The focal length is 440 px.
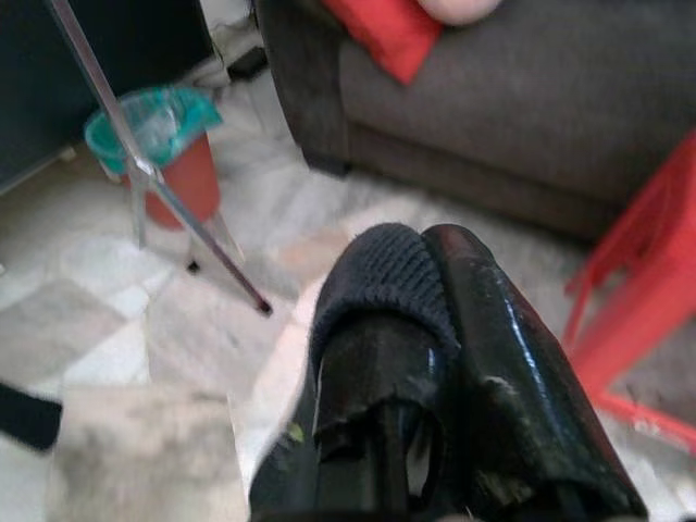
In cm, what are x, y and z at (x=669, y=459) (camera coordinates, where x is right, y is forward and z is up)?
(52.7, 71.8, -33.1)

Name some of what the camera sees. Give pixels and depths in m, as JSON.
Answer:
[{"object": "red bin", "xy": [174, 153], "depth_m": 0.891}, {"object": "metal rack leg", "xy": [181, 210], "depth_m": 0.799}, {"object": "grey sofa", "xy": [521, 99], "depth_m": 0.763}, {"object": "red stool", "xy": [642, 283], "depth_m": 0.515}, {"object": "marble floor", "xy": [131, 315], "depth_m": 0.934}]

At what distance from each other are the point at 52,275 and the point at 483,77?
3.371 ft

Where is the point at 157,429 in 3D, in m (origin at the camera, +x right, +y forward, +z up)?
(-0.341, 0.780, -0.306)

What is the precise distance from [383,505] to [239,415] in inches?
31.21

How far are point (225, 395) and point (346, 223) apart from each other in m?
0.49

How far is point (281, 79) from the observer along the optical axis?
3.364ft

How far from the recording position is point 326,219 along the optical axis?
1099mm

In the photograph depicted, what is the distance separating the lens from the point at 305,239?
1058 mm

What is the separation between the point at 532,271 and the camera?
0.96 metres

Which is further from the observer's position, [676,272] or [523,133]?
[523,133]

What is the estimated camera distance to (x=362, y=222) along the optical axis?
108.7cm

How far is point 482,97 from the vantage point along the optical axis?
0.79 m

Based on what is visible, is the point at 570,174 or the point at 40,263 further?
the point at 40,263

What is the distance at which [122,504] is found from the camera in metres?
0.70

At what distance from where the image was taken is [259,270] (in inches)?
39.45

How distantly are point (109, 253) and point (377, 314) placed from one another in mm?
1154

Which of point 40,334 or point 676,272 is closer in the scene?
point 676,272
